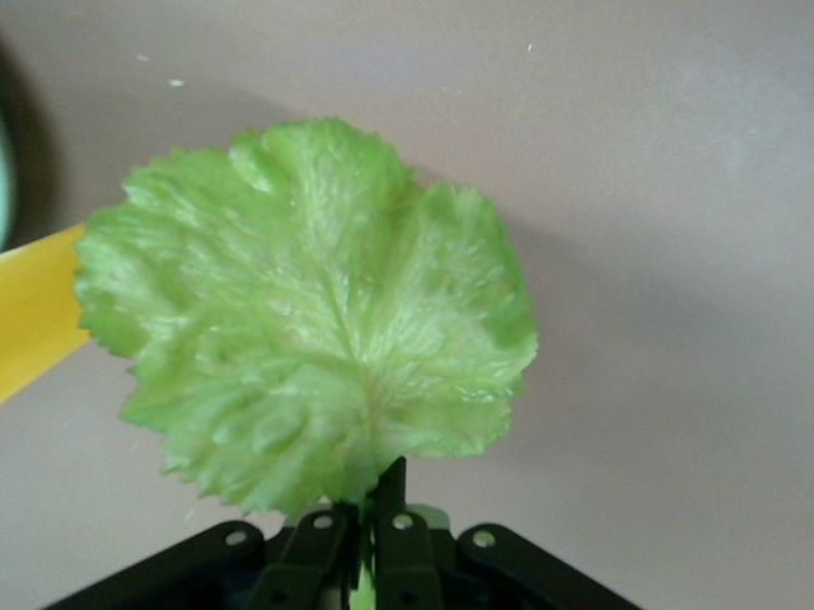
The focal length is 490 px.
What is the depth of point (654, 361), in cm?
28.4
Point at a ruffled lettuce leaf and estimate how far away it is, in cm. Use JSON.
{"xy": [312, 311], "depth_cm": 14.8}
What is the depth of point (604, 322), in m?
0.28
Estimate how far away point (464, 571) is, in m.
0.11
